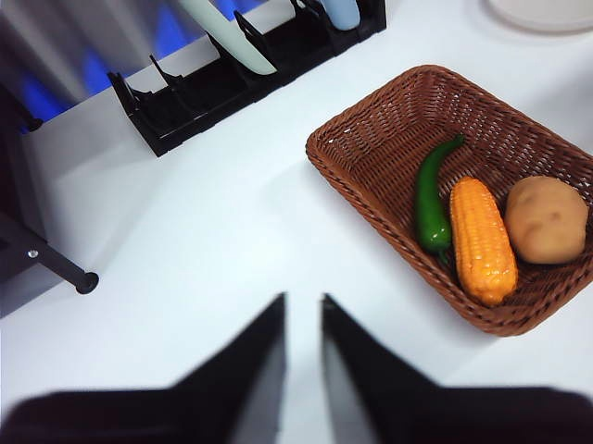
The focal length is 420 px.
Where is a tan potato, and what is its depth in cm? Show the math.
Pixel: (545, 218)
Edge pixels: (540, 263), (551, 178)
Span in the image = sqrt((551 - 540)**2 + (263 - 178)**2) = 86 px
Actual span ~ 8.0 cm
Depth = focal length * actual span / span in the image = 420 * 8.0 / 86 = 39.1 cm
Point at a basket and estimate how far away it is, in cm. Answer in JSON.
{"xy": [398, 140], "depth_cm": 51.7}
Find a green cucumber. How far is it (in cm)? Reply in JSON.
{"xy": [427, 199], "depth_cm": 42.7}
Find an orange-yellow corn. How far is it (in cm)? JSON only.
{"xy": [482, 240], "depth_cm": 37.3}
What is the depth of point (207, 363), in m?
0.09
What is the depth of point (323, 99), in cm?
60.3
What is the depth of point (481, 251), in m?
0.37
